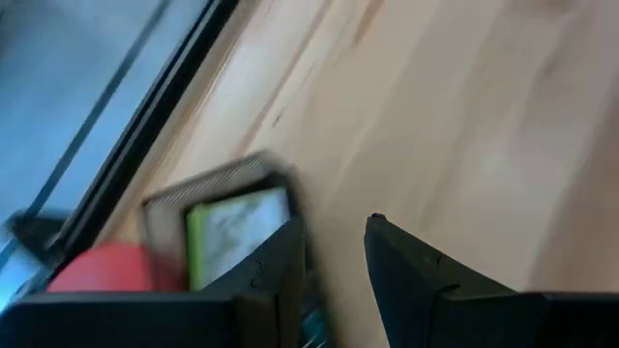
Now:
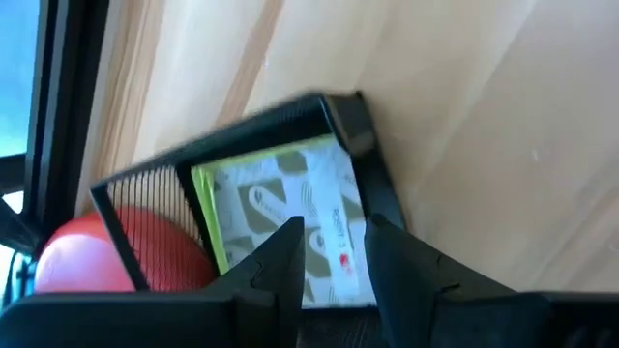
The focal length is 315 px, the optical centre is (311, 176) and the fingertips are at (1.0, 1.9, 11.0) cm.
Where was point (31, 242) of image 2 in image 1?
[51, 266]
